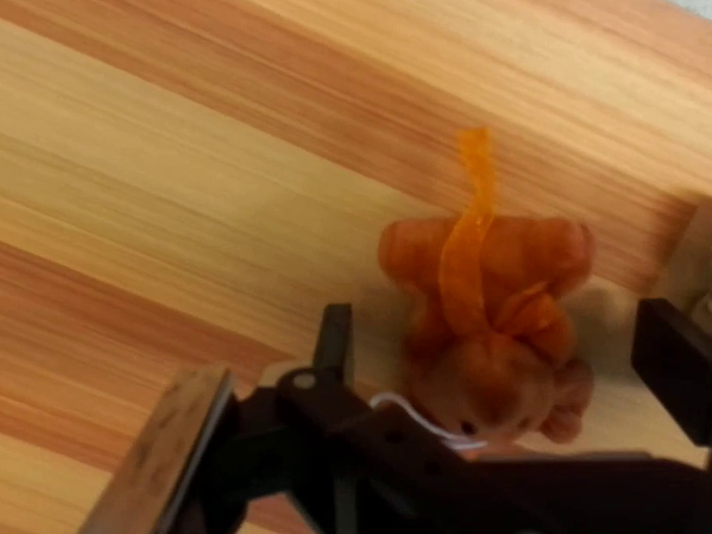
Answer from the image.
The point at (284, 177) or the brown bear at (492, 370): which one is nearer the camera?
the brown bear at (492, 370)
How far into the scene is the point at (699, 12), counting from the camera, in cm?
16.5 cm
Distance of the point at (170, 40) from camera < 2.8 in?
no
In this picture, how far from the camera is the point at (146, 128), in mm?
186 mm
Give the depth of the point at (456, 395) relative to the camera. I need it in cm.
16.3 cm
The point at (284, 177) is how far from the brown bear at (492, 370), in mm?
88 mm
